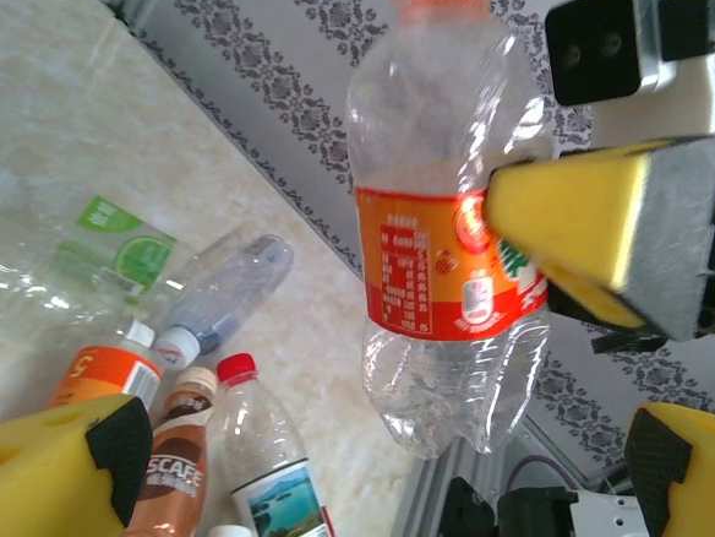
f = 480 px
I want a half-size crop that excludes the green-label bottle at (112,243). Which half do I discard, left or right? Left.
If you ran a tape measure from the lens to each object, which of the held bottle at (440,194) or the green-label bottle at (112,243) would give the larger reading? The green-label bottle.
